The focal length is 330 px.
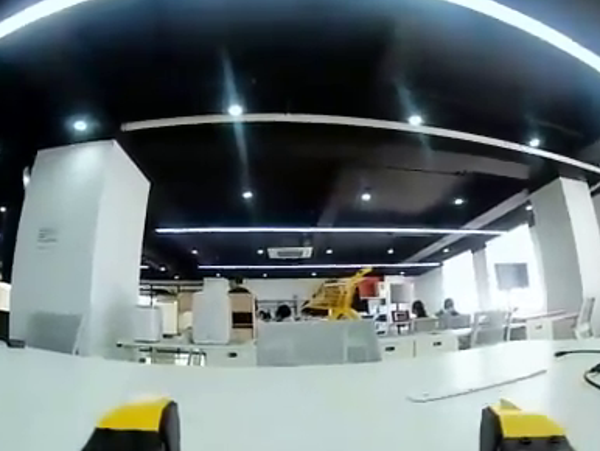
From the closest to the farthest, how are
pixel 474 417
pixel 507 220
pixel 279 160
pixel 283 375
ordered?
1. pixel 474 417
2. pixel 283 375
3. pixel 279 160
4. pixel 507 220

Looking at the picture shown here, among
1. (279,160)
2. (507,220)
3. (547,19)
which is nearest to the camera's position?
(547,19)

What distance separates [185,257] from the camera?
19.672 ft

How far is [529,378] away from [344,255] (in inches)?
221.40

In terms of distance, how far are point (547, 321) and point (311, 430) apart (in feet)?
10.96

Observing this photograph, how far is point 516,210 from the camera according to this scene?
17.320ft

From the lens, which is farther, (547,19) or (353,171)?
(353,171)

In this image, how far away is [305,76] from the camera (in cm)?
271.6

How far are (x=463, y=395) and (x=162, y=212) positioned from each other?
538.2cm

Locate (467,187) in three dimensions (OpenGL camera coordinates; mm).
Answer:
(2543, 622, -4574)

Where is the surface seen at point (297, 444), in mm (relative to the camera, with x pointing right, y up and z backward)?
(-7, -247, -315)

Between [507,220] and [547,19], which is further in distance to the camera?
[507,220]

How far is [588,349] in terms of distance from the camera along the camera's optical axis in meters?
0.56

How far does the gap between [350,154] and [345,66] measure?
139.2 centimetres

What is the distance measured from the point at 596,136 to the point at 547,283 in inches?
87.65

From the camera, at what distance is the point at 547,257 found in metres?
3.73

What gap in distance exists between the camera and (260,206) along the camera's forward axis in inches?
200.81

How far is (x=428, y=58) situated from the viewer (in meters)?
2.39

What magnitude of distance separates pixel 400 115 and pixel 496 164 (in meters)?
1.70

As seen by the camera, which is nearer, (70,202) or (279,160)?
(70,202)

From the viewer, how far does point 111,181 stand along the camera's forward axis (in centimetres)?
265.4

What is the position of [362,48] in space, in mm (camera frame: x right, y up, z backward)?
(483, 1445, -2375)

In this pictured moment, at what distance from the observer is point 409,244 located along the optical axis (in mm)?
6054
